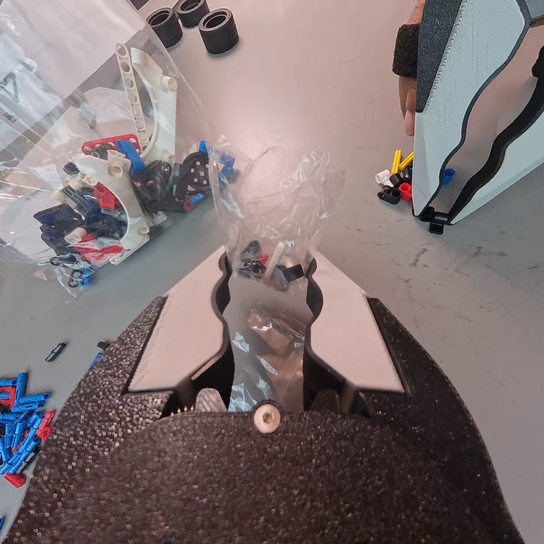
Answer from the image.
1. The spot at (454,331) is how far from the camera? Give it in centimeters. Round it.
roughly 13 centimeters
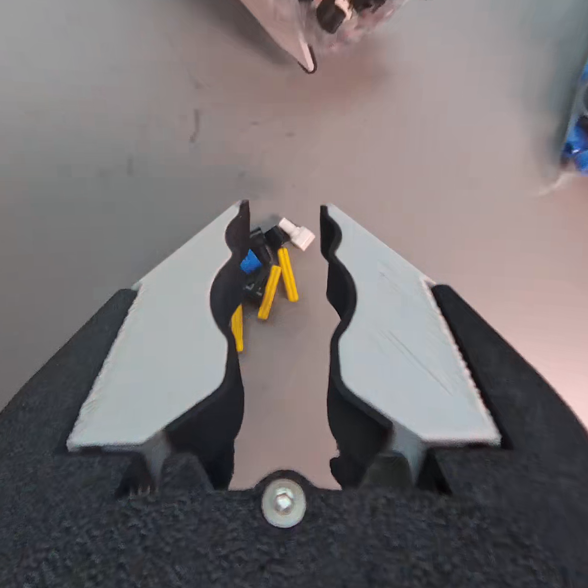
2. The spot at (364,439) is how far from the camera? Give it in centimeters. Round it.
roughly 8 centimeters
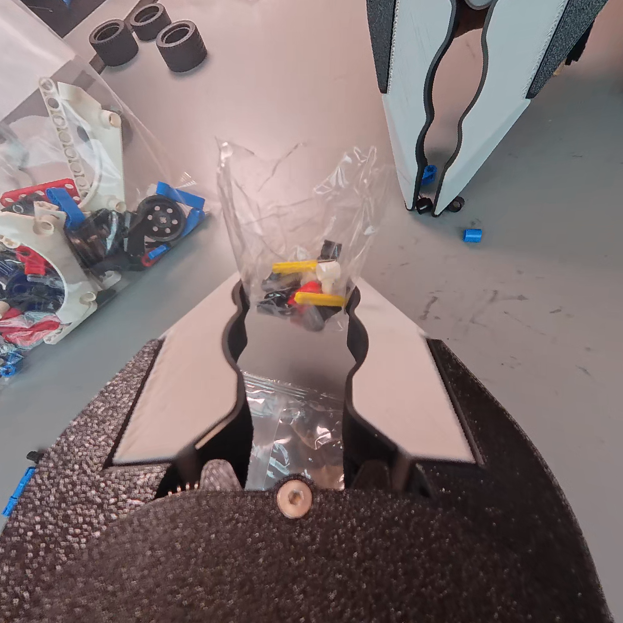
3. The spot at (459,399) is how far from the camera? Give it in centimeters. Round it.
roughly 8 centimeters
